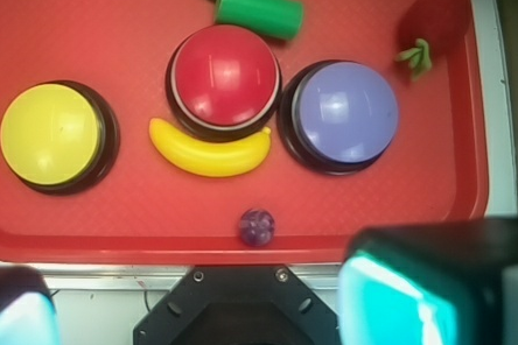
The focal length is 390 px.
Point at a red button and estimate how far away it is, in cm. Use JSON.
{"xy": [225, 78], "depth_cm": 25.9}
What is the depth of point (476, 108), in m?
0.28
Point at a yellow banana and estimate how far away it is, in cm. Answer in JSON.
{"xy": [205, 150], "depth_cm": 26.8}
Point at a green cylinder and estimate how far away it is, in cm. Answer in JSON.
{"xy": [260, 12], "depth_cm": 26.9}
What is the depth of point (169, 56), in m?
0.29
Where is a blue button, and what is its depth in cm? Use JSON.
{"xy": [342, 111], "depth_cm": 25.9}
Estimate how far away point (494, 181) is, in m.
0.30
